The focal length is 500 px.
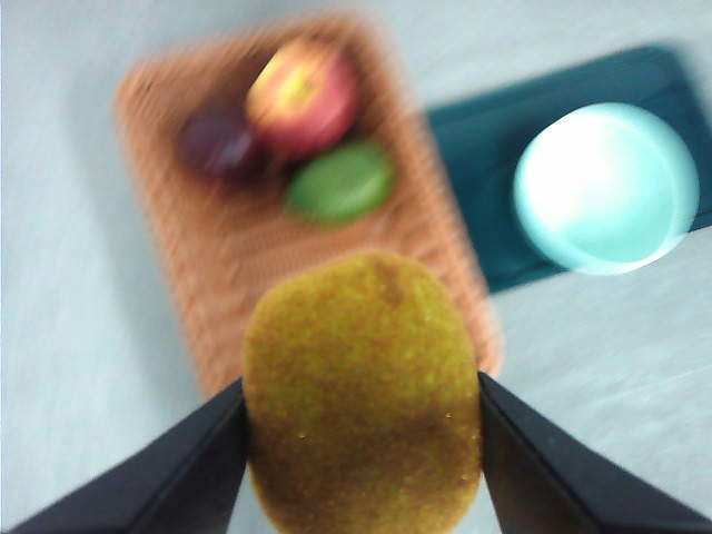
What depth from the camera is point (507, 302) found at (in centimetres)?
41.2

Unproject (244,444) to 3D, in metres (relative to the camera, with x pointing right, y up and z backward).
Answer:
(-0.026, -0.039, -0.111)

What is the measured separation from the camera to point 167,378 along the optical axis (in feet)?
1.290

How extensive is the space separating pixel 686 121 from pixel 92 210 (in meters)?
0.502

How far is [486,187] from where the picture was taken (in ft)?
1.380

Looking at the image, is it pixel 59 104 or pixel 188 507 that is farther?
pixel 59 104

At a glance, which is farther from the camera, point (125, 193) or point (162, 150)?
point (125, 193)

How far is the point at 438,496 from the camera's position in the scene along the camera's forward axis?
10.3 cm

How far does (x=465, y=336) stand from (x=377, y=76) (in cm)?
29.4

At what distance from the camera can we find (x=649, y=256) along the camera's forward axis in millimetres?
366

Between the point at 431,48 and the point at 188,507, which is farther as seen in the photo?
the point at 431,48

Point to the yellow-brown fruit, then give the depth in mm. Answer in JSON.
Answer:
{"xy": [363, 389], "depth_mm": 102}

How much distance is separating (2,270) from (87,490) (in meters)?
0.404

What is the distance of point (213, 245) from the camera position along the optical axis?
1.264 ft

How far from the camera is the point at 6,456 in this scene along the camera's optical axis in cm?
38.2

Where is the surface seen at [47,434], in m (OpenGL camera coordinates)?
(-0.241, -0.127, -0.385)

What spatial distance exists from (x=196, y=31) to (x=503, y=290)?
335 millimetres

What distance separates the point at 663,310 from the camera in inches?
16.43
